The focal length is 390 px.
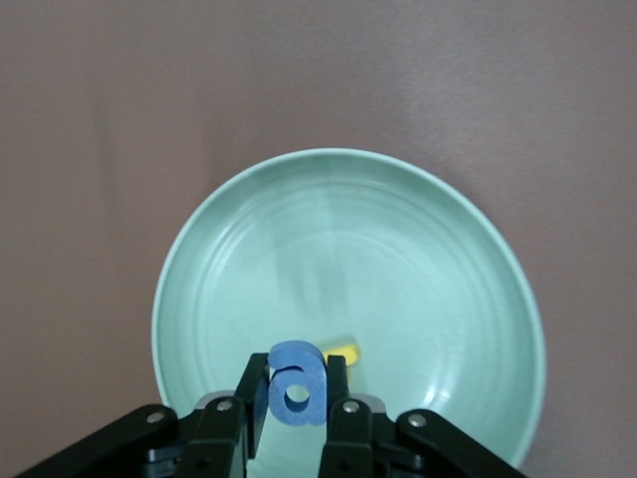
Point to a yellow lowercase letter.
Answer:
[343, 351]

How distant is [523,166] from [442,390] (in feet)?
0.394

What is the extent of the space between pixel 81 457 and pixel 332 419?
66mm

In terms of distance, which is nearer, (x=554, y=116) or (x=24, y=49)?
(x=554, y=116)

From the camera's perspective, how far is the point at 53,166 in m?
0.273

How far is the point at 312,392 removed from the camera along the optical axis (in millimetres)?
148

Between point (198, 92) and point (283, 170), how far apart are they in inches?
3.47

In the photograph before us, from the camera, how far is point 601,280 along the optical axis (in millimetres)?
182

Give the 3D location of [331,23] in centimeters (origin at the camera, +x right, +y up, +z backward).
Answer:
(0.6, 12.4, -21.6)

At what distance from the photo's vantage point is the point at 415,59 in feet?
0.670

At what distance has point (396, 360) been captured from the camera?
0.203 metres

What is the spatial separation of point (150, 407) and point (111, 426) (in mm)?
11

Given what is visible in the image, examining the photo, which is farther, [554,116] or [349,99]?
[349,99]

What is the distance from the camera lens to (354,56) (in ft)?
0.699

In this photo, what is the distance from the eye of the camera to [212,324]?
0.231 metres

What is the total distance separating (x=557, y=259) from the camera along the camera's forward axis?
0.187m

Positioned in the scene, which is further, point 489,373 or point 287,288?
point 287,288

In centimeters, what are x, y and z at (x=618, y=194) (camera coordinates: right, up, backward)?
(14.0, 2.3, -18.0)
